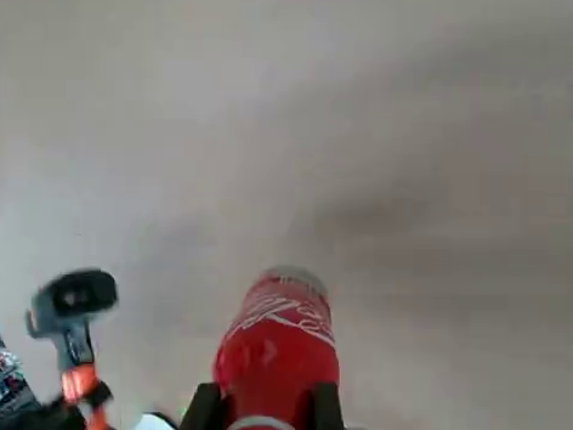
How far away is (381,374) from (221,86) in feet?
1.421

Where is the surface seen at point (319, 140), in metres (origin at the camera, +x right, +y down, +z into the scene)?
(0.039, -0.085, 0.544)

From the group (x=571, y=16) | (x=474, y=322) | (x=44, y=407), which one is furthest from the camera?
(x=474, y=322)

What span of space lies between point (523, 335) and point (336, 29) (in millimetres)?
381

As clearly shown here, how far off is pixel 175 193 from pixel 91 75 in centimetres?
21.6

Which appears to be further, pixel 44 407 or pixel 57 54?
pixel 57 54

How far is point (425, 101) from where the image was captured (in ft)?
1.520

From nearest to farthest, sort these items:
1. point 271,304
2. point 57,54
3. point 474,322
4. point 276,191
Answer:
point 271,304 → point 474,322 → point 276,191 → point 57,54

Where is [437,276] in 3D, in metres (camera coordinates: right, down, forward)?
(0.172, 0.070, 0.528)

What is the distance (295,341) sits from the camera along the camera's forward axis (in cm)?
16.7

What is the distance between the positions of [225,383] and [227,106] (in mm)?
487

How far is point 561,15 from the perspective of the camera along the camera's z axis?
0.380 metres

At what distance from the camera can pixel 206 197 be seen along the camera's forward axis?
0.681 meters

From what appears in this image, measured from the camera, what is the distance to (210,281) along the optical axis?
75.1 centimetres

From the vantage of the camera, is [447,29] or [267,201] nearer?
[447,29]

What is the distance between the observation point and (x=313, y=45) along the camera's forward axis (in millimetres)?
505

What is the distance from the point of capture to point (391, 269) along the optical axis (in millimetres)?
558

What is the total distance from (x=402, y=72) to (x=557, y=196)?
0.616 feet

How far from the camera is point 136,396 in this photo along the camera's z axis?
1.059 metres

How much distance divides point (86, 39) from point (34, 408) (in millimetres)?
502

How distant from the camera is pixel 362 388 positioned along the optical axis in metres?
0.660

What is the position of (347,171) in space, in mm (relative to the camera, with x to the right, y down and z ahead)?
(70, -49, 540)

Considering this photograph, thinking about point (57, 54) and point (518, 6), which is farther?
point (57, 54)
